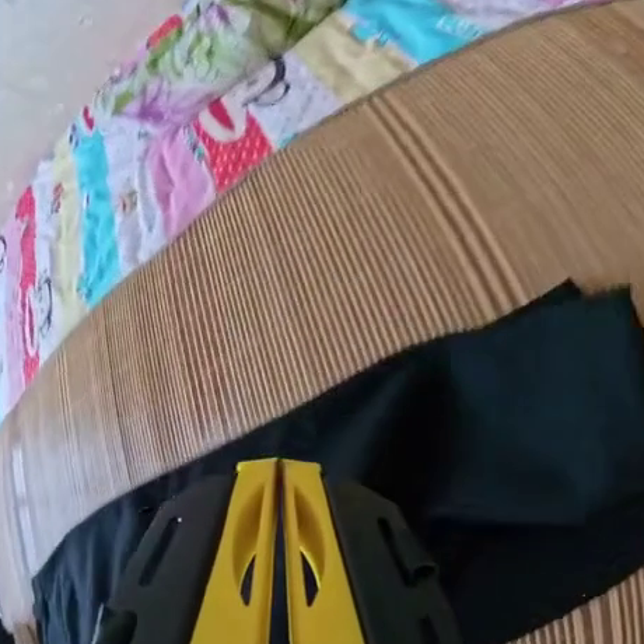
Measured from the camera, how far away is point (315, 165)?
1.386 feet

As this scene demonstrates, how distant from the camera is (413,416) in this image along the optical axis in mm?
282

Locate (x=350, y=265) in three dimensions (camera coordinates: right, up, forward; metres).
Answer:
(0.025, 0.051, 0.358)

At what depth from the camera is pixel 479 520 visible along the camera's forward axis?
0.761 feet

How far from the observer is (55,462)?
0.523m

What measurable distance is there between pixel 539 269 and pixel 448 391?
0.117m

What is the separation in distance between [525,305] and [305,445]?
0.669 feet

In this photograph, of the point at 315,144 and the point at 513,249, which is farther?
the point at 315,144

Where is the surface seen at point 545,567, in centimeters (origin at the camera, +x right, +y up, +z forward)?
(15.9, -14.7, 20.5)

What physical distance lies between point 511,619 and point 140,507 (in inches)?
15.46

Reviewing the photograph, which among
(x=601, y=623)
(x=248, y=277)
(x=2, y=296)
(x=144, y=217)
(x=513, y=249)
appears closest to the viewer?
(x=601, y=623)

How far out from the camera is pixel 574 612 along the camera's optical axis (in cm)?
18.5

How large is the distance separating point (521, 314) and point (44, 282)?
0.842 metres

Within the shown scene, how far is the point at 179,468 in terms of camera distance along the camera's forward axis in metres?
0.377

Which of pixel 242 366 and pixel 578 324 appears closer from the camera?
pixel 578 324

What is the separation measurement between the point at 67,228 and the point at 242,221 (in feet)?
1.652

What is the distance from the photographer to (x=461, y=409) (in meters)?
0.270

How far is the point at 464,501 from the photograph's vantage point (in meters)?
0.240

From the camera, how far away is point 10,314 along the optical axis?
79.5cm

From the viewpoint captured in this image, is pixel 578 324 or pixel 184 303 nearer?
pixel 578 324

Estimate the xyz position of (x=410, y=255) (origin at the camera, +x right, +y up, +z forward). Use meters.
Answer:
(0.073, 0.057, 0.332)

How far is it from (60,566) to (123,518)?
0.201 meters

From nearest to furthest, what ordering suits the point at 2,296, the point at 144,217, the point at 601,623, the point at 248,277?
the point at 601,623 < the point at 248,277 < the point at 144,217 < the point at 2,296
